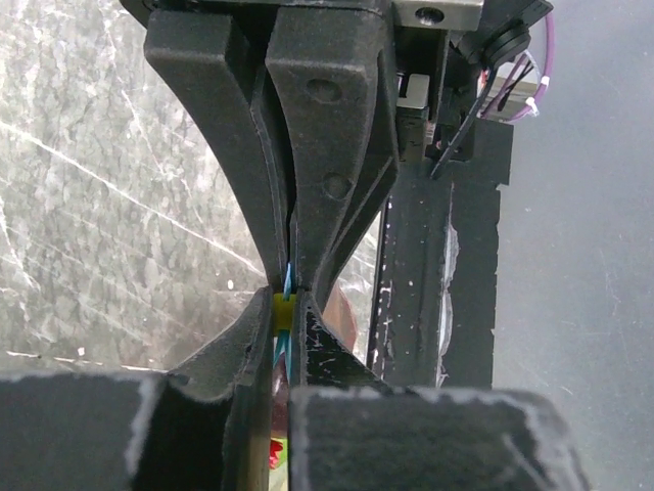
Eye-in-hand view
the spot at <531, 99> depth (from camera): 0.47 m.
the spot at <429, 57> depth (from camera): 0.13 m.
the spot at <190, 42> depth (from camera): 0.09 m.
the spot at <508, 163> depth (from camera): 0.46 m.
